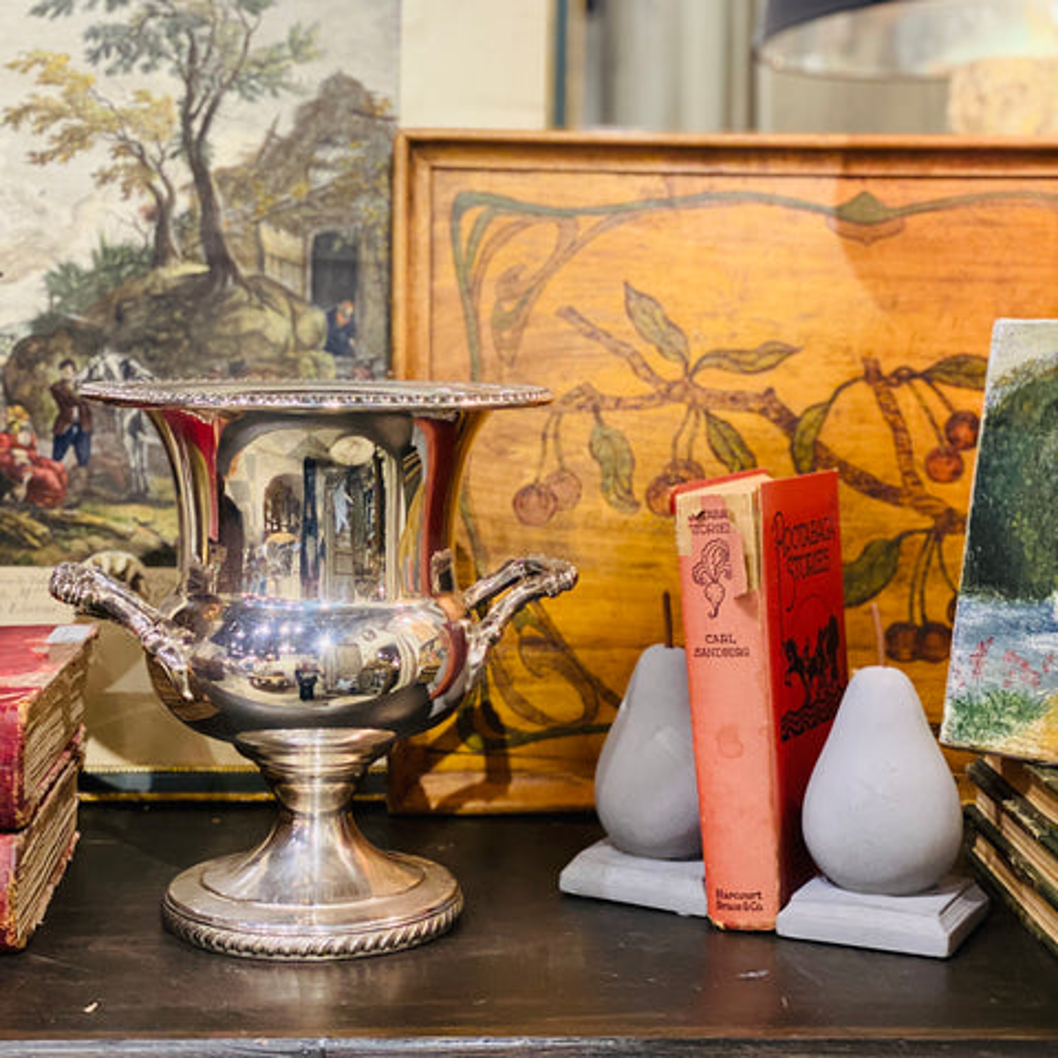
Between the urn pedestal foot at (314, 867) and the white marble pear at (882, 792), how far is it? roughly 10.0 inches
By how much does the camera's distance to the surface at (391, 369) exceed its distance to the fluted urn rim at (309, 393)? roughly 9.0 inches
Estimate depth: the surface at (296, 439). roughly 41.1 inches
